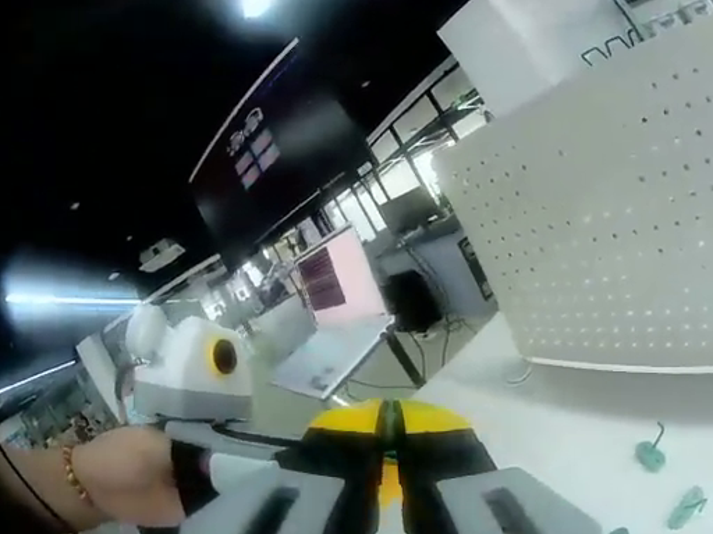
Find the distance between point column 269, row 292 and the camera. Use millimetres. 4790
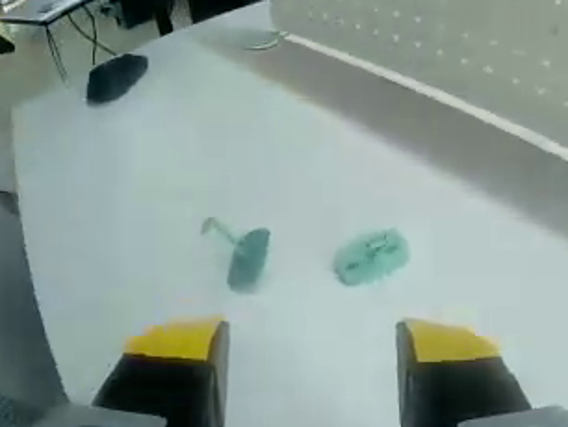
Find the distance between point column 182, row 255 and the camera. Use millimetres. 256
